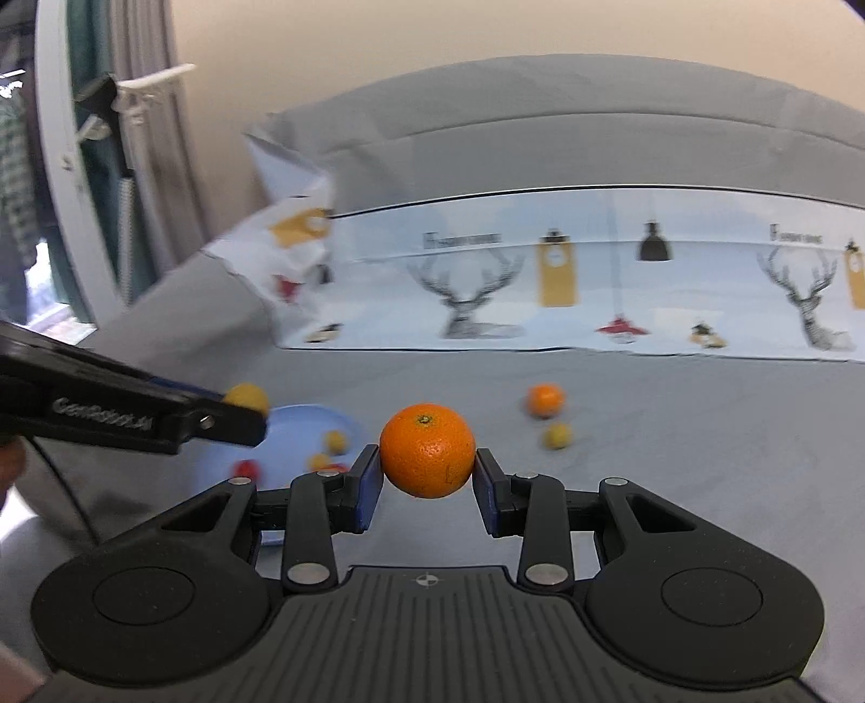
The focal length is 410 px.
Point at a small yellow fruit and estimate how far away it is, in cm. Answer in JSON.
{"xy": [334, 440], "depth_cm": 41.4}
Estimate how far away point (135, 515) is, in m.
0.339
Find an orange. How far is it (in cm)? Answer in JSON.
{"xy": [425, 445], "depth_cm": 12.7}
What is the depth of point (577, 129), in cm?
52.7
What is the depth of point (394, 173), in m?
0.640
